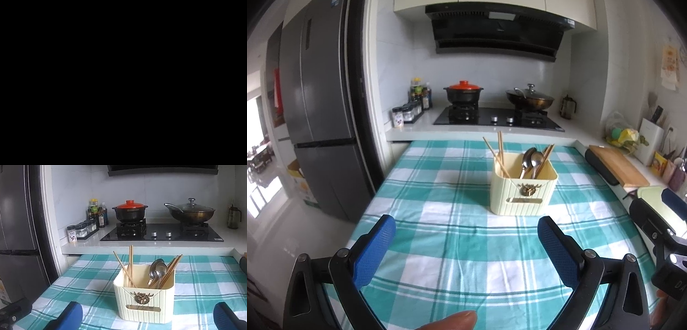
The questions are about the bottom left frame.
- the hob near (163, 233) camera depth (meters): 1.058
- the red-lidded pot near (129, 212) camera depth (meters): 1.028
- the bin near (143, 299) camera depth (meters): 0.399
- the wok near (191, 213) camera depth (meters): 0.916
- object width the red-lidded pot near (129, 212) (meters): 0.207
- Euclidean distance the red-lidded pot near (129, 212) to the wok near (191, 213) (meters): 0.404
